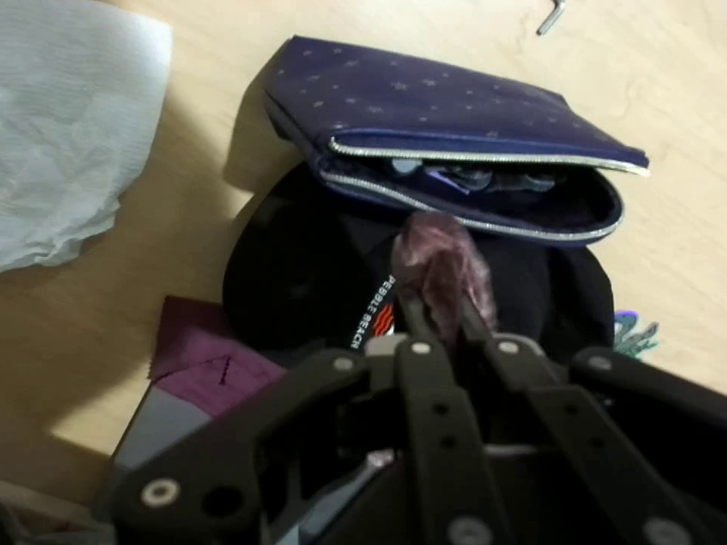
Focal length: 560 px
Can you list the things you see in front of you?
I can see an open zippered pouch, a black cap, a white paper towel or cloth, a maroon cloth, a small hex key, a crumpled reddish item at my gripper and a small purple and green item.
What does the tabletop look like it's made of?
The tabletop looks like it's made of light-coloured wood.
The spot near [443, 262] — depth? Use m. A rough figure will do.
0.16
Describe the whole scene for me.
My gripper is reaching over a light table, with a crumpled reddish item at its tips. Beyond it, an open dark blue pouch with a star pattern rests partly on a black cap that reads "Pebble Beach". Around them are a white paper towel or cloth, a maroon cloth on something grey, a small bent metal key and a little purple and green item.
